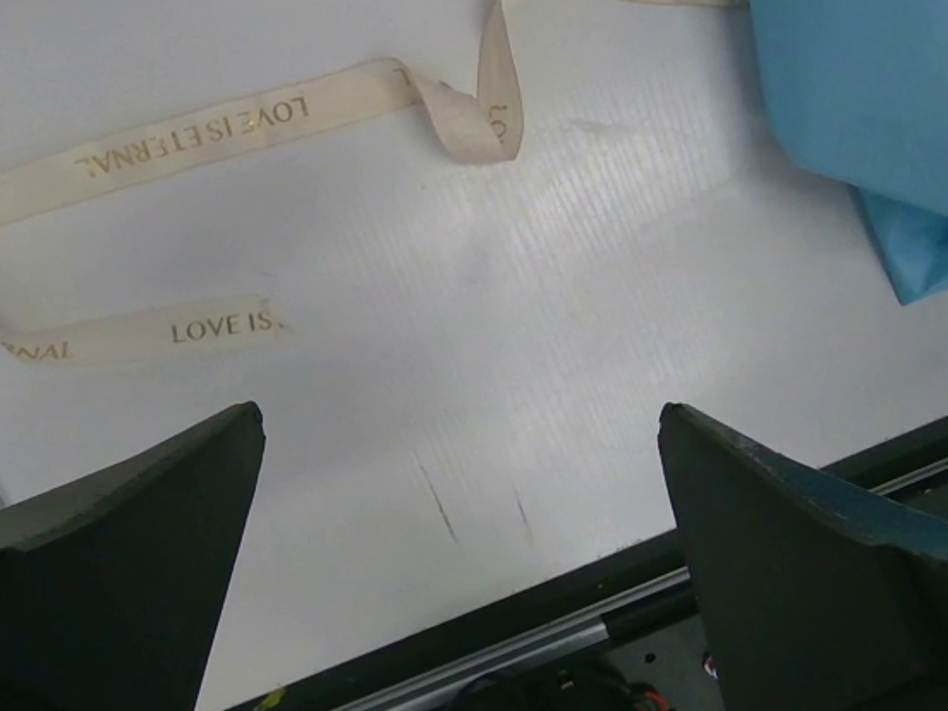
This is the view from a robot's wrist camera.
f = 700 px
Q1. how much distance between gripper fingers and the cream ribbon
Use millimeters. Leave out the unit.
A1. 235

